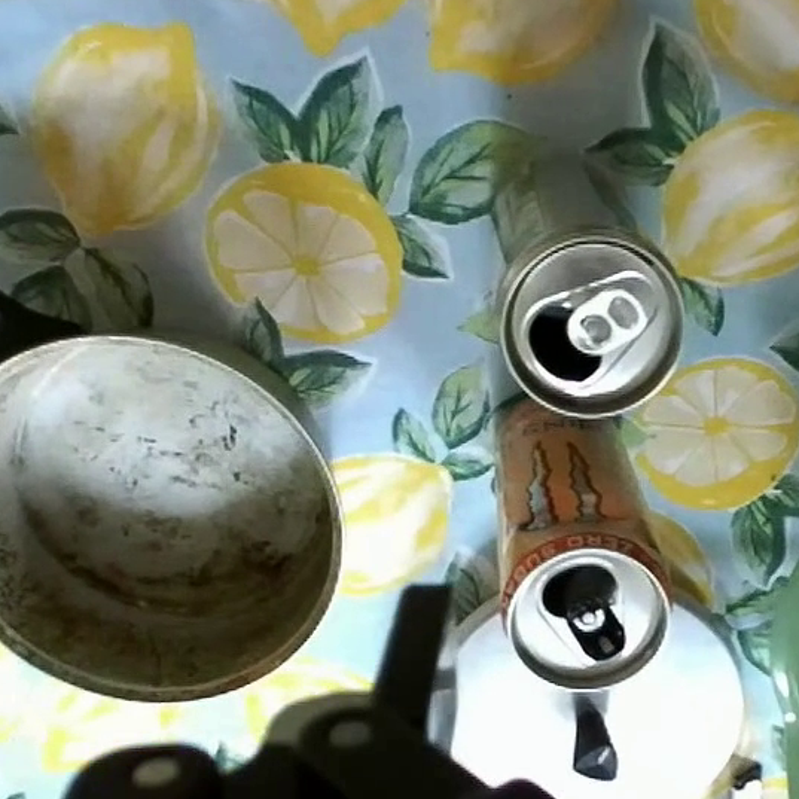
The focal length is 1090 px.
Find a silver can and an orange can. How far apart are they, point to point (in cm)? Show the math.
Silver can: at (591, 284), depth ≈ 31.0 cm
Orange can: at (583, 572), depth ≈ 35.3 cm
Gap in the image plane ≈ 8.5 cm
Depth gap = 35.3 - 31.0 = 4.3 cm
Straight-line distance = √(gap in the image plane² + depth gap²) = √(8.5² + 4.3²) = 9.5 cm
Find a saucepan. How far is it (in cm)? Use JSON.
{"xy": [134, 512], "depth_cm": 49.4}
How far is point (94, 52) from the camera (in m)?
0.417
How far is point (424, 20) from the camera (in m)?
0.418
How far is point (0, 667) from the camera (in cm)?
52.9
